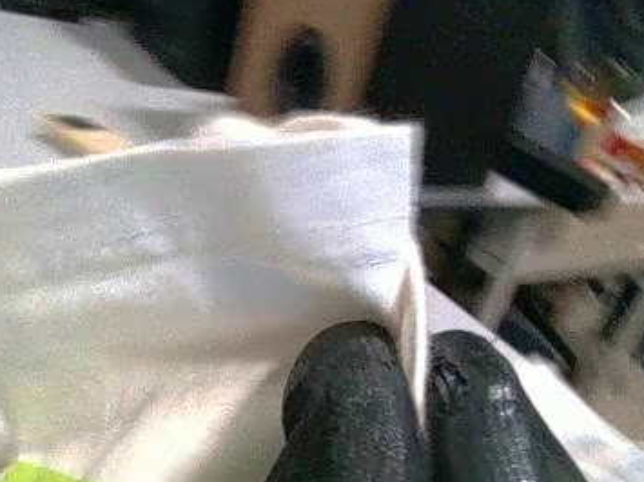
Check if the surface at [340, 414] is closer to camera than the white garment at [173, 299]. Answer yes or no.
yes
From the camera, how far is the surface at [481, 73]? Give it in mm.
883 mm
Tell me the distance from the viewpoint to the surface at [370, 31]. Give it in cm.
83.4 cm
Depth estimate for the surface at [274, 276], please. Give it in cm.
9.6 cm
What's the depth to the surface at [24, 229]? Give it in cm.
9.6 cm
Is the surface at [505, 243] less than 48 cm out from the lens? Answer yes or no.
no
